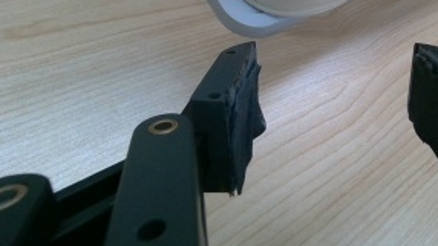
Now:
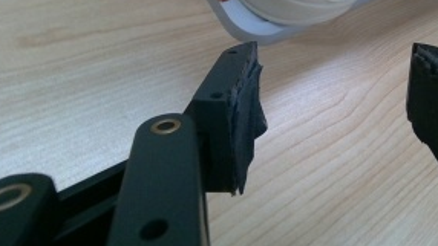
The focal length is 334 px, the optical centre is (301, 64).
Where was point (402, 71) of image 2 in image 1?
[402, 64]
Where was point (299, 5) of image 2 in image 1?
out of view
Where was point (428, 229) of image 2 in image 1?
[427, 226]
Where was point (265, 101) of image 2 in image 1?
[261, 96]
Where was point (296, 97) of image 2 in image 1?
[293, 90]
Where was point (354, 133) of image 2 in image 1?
[352, 128]
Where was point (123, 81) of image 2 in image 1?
[113, 75]
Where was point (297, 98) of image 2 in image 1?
[294, 92]
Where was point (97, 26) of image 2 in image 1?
[86, 18]
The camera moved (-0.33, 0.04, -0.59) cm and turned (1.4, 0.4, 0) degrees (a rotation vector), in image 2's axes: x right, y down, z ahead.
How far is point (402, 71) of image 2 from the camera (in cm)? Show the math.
Match in image 1: (402, 64)
Lens distortion: small
Corrected for the turn = (402, 64) rotated by (-1.4, -0.4, 0) degrees = (399, 72)
Parallax in x = 399 - 402 = -3 px, too small to triangulate
Depth by eye ~ 24.2 cm
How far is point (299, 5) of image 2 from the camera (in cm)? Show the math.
Match in image 1: out of view, so can't triangulate
Depth by eye ~ 18.2 cm
